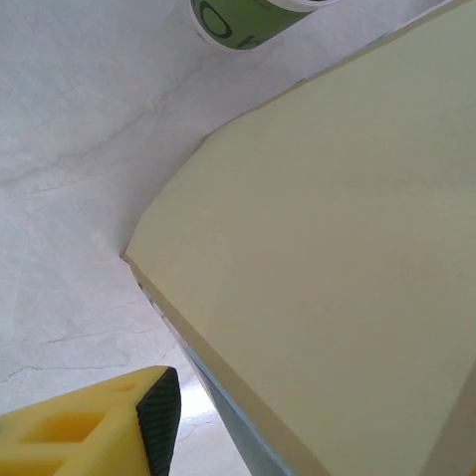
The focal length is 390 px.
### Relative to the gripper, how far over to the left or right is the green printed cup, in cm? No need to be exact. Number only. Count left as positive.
3

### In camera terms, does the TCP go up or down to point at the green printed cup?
up

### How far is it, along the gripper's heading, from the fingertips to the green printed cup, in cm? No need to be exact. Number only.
22

